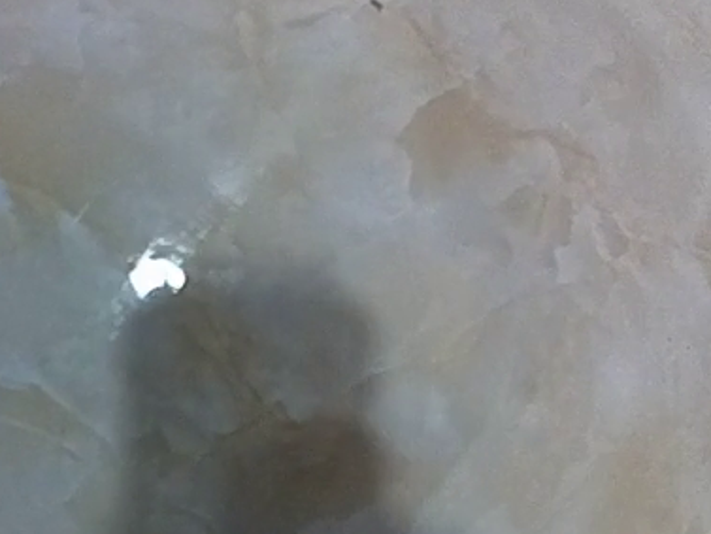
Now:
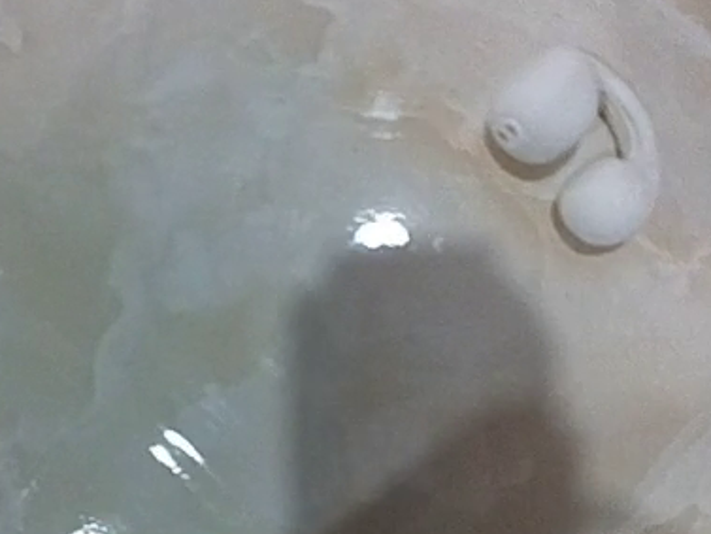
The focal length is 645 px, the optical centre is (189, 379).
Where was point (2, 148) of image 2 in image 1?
out of view
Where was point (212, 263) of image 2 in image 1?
out of view
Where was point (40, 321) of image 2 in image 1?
out of view
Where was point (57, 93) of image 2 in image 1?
out of view
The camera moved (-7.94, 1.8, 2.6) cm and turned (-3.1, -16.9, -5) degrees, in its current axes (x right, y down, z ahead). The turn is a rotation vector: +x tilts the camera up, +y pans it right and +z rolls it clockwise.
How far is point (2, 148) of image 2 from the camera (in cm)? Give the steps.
In image 1: out of view, so can't triangulate
Depth by eye ≈ 10.6 cm
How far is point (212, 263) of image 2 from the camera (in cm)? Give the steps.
In image 1: out of view, so can't triangulate
Depth by eye ≈ 9.7 cm
